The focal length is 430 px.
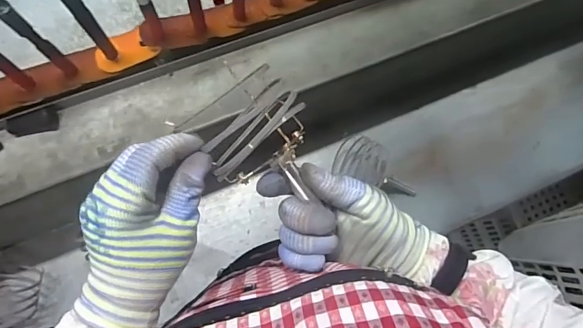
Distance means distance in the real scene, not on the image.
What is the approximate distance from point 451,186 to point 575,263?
23.8 cm

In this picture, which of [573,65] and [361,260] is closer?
[361,260]

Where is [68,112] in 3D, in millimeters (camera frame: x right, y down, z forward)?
(-279, -65, 548)

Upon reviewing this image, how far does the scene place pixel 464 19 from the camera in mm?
609

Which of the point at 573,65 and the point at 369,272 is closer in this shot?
the point at 369,272

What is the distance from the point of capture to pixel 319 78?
0.590 metres

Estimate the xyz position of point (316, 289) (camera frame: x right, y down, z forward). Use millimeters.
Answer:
(17, 84, 286)

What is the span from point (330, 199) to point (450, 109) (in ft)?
1.708

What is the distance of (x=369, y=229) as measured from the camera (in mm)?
355

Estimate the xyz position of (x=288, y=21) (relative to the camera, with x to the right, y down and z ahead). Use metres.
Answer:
(-0.003, -0.194, 0.577)

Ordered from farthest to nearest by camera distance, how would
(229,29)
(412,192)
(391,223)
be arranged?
(412,192) > (229,29) > (391,223)

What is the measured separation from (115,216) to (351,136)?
0.509 m

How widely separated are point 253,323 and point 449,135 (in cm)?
61.1

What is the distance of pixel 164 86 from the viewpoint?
1.863 ft

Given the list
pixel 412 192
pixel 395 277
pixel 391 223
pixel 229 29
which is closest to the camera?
pixel 395 277

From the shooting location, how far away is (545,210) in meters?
1.019

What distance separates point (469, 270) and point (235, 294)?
0.208 metres

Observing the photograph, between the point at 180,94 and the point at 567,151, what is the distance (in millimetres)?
679

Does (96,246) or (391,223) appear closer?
(96,246)

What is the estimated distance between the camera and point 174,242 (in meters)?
0.317

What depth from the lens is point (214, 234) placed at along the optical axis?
0.695 metres

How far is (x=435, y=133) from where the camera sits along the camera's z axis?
0.774 meters

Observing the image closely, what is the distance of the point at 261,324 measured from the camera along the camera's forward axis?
274mm
